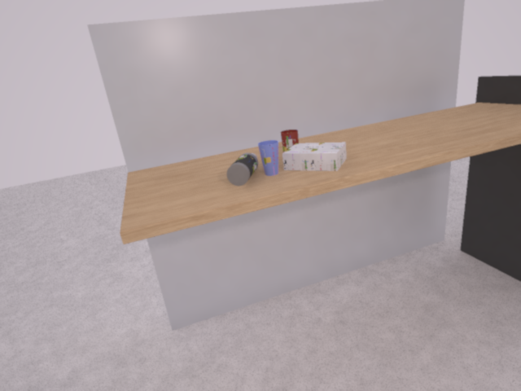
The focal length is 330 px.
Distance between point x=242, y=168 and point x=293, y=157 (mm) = 160
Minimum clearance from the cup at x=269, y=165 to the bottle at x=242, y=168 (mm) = 19
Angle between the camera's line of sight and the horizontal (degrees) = 21
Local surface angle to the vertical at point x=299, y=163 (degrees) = 0
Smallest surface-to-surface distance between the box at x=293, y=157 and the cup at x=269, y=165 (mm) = 16
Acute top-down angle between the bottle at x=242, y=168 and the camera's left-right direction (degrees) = 78
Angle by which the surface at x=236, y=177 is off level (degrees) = 90
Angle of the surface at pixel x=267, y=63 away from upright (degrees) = 0
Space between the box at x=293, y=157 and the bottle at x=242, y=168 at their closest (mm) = 73
